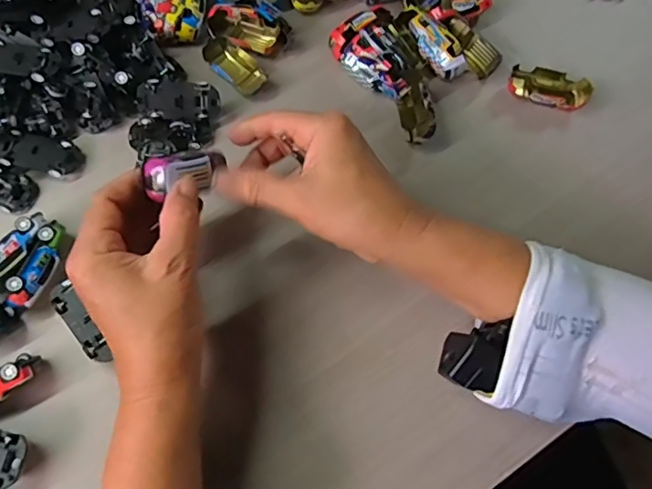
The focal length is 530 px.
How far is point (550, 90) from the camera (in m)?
0.43
